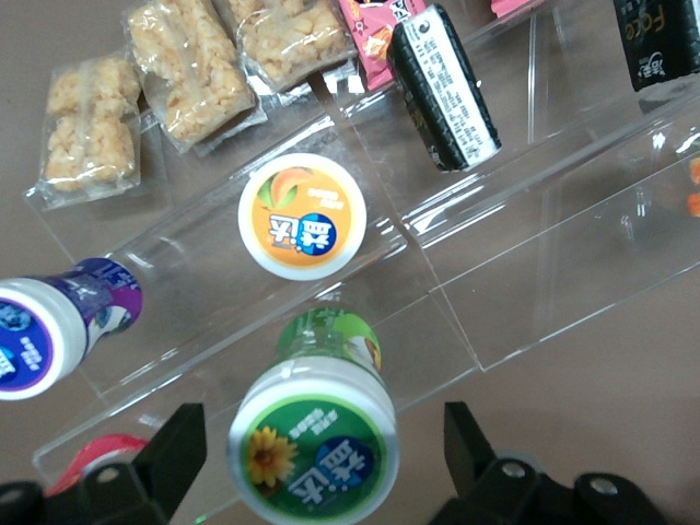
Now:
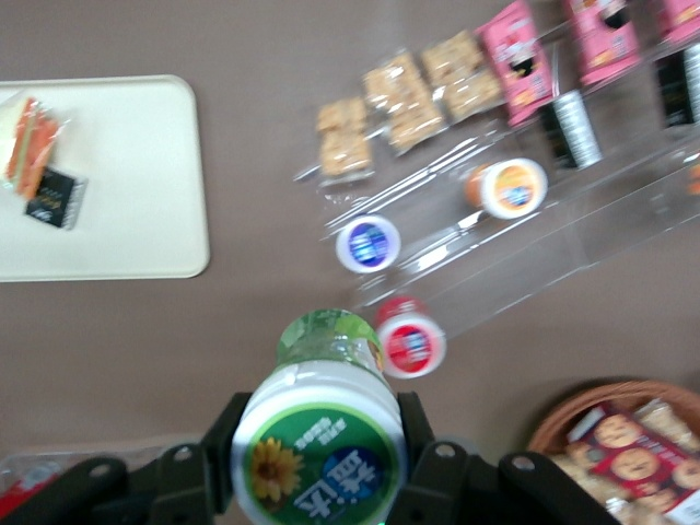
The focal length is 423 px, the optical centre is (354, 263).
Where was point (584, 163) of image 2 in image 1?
[475, 156]
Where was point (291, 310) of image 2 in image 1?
[63, 403]
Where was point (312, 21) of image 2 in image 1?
out of view
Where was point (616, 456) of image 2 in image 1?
out of view
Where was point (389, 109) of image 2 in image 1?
[161, 75]
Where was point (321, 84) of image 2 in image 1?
[65, 38]
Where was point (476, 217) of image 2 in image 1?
hidden
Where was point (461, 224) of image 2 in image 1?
hidden
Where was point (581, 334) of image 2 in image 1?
[520, 425]
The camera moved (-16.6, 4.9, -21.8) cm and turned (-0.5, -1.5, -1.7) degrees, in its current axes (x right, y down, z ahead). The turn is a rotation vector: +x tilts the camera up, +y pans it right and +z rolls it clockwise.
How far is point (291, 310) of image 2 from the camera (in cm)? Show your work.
Match in image 1: (63, 403)
Lens distortion: small
Corrected for the turn = (63, 403) rotated by (0.5, 1.5, 1.7) degrees = (76, 388)
Disparity in x = 76 - 291 = -215 px
Pixels from centre = 76 - 354 = -278 px
Depth = (focal length * move right - pixels from centre * move ahead) / disparity = (423 * (-16.6) - (-278) * (-21.8)) / (-215) = (-7021.8 - 6060.4) / (-215) = -13082.2 / (-215) = 60.8 cm
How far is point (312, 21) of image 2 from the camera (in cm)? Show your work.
Match in image 1: out of view, so can't triangulate
Depth ≈ 53.2 cm
